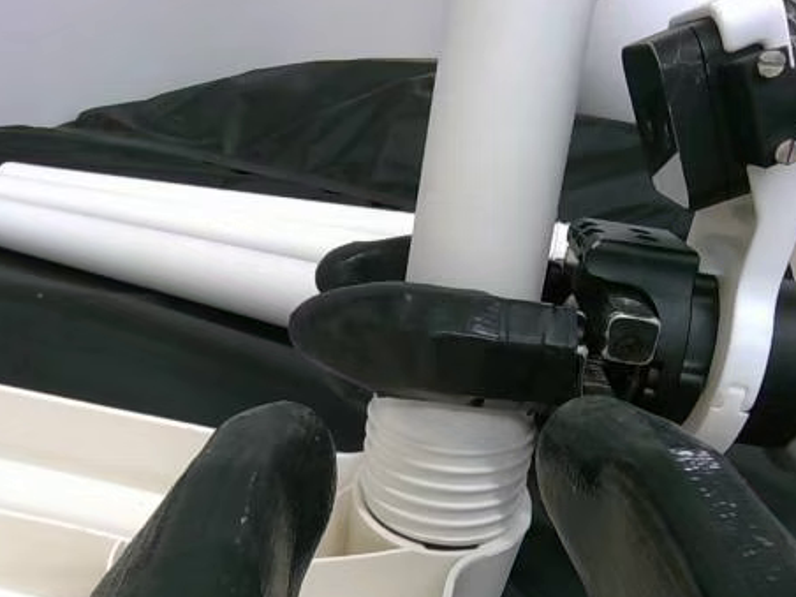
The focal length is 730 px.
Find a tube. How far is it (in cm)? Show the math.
Position in the image: (249, 282)
Edge pixels: (96, 272), (107, 220)
Apparent size = √((107 − 96)² + (272 − 220)²) = 53 px
Actual size ≈ 2.8 cm
Distance from the camera = focal length × actual size ÷ apparent size = 730 × 2.8 ÷ 53 = 38.6 cm
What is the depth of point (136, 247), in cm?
37.2
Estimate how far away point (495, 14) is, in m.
0.153
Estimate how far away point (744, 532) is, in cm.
6.3
